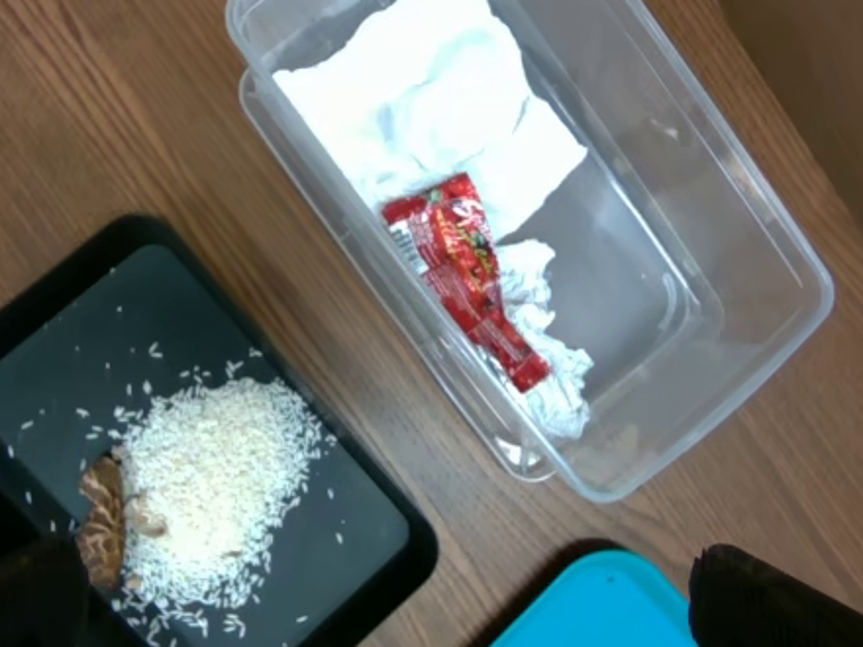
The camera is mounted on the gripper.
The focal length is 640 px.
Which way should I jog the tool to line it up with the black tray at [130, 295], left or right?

Left!

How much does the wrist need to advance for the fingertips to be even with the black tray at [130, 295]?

Estimated 28.7 centimetres.

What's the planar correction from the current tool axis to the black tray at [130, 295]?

It's 15.9 centimetres to the left and 6.9 centimetres down.

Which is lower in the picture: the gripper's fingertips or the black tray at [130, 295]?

The gripper's fingertips are lower in the picture.

